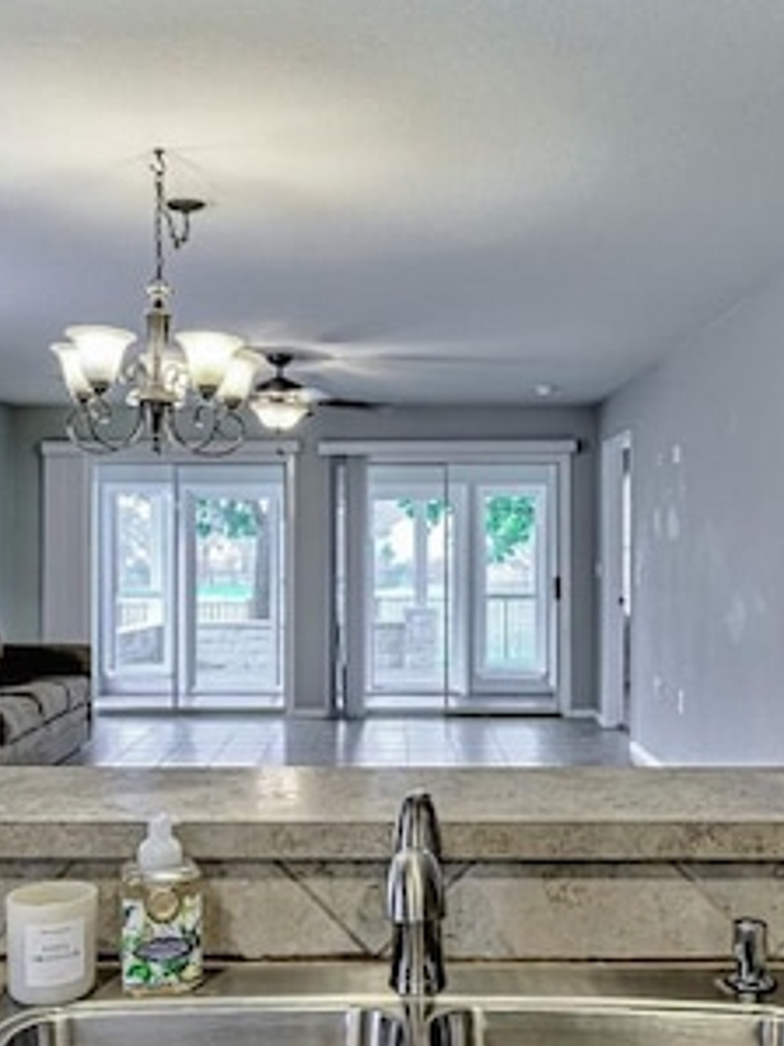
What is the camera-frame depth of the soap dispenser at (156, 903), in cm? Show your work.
Edge pixels: (162, 813), (161, 994)
Actual span across the line of sight ≈ 19.0 cm
Apparent span = √((162 − 161)² + (994 − 813)²) = 181 px
Focal length ≈ 1230 px
Distance = focal length × actual span / apparent span = 1230 × 19.0 / 181 = 129.1 cm
